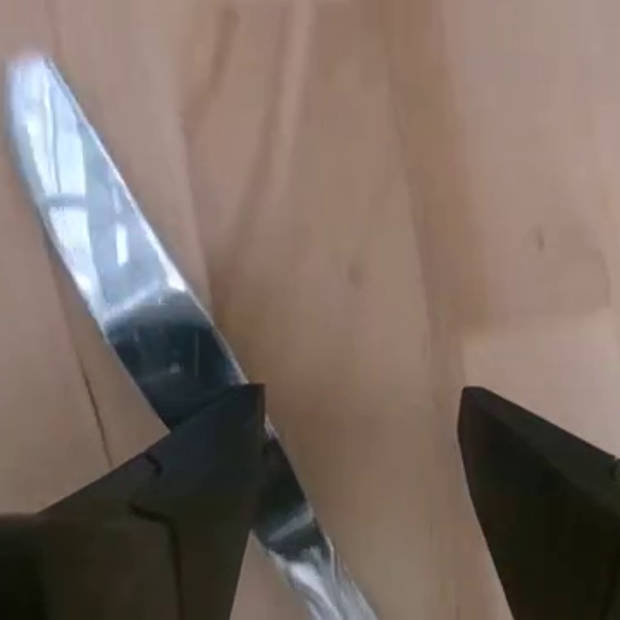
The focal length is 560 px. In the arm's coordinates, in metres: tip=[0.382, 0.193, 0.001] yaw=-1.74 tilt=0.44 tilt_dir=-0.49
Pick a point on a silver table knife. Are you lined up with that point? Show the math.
Silver table knife: pixel (164, 338)
Spot straight below the gripper: (359, 402)
Gap right in the image: about -0.041 m
Gap up in the image: about 0.013 m
Image right, in the arm's axes = (cos(yaw), sin(yaw)) = (cos(-1.74), sin(-1.74)) = (-0.168, -0.986)
Image up, in the arm's axes = (-sin(yaw), cos(yaw)) = (0.986, -0.168)
Move = gap right * image right + gap up * image up = -0.041 * (-0.168, -0.986) + 0.013 * (0.986, -0.168) = (0.020, 0.038) m
Target = tip + move = (0.382, 0.193) + (0.020, 0.038) = (0.402, 0.231) m
Distance to move = sqrt(0.020^2 + 0.038^2) = 0.043 m
Lined up (within 0.02 m)? 0.043 >= 0.02, so no
